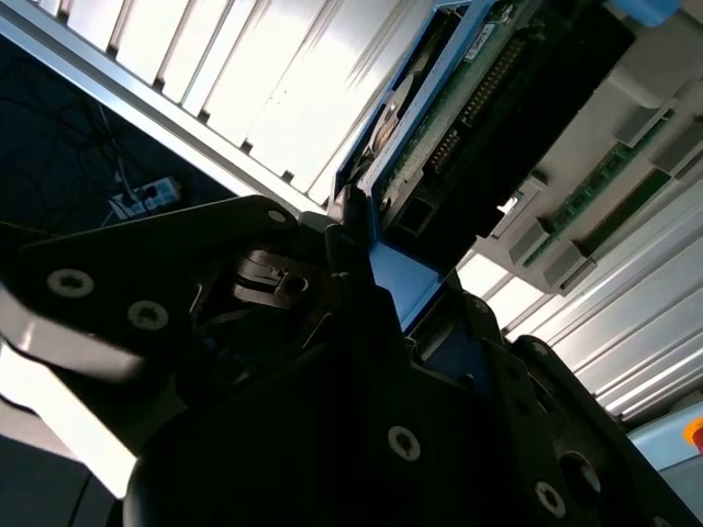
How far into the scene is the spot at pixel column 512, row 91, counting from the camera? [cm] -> I'd say 11.1 centimetres.
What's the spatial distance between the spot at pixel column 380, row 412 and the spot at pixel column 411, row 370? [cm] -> ~1.6 centimetres
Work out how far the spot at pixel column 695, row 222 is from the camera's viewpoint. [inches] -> Approximately 13.0 inches.
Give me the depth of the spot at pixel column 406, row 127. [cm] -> About 15.2 centimetres.
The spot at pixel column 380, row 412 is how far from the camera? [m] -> The depth is 0.068 metres.
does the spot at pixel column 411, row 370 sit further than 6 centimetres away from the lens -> Yes
